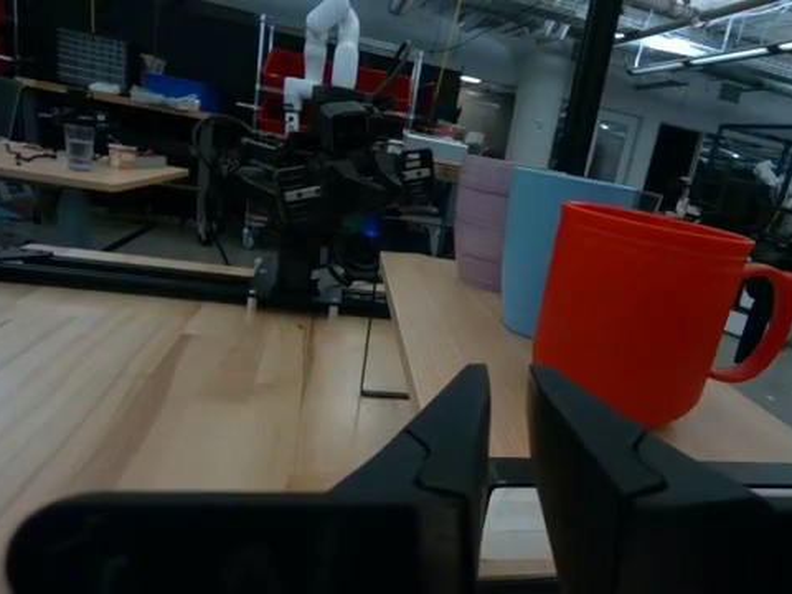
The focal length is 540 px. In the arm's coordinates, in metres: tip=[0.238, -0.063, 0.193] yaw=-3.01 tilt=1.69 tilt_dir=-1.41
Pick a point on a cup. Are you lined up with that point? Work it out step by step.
Cup: pixel (650, 271)
Going straight down, the gripper lands: below the image
Error right in the image ≈ 0.059 m
Error up in the image ≈ 0.111 m
Image right, in the arm's axes = (cos(yaw), sin(yaw)) = (cos(-3.01), sin(-3.01)) = (-0.991, -0.131)
Image up, in the arm's axes = (-sin(yaw), cos(yaw)) = (0.131, -0.991)
Move = error right × image right + error up × image up = 0.059 × (-0.991, -0.131) + 0.111 × (0.131, -0.991) = (-0.044, -0.118) m
New position = tip + move = (0.238, -0.063) + (-0.044, -0.118) = (0.194, -0.181) m
Length of the move = √((-0.044)² + (-0.118)²) = 0.126 m
Lined up (within 0.02 m)? 0.126 ≥ 0.02, so no
